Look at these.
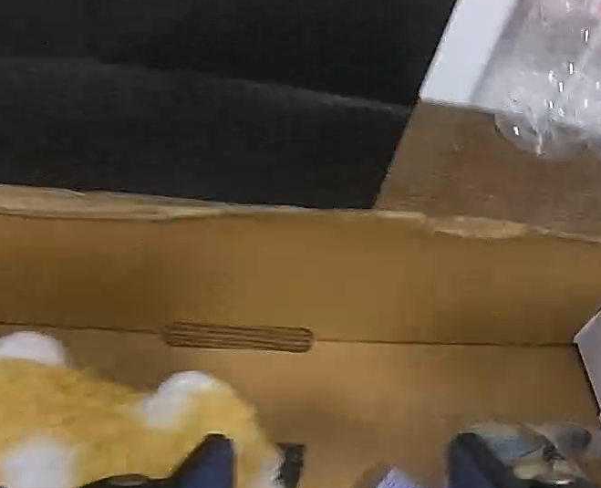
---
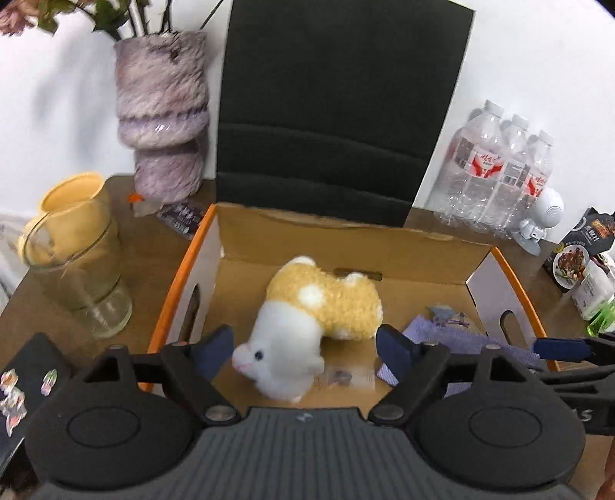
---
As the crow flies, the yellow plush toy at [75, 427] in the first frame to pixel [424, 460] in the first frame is 14 centimetres.
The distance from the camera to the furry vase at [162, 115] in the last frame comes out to 28 centimetres.
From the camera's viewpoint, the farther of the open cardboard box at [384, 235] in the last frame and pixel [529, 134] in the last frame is pixel [529, 134] in the last frame.
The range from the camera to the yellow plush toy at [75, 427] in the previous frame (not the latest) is 17 centimetres.
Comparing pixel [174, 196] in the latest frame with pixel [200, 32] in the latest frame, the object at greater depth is pixel [174, 196] in the latest frame.
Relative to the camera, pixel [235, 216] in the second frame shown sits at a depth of 28 centimetres.
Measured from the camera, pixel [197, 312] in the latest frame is 23 centimetres away.
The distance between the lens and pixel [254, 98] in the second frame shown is 27 centimetres.
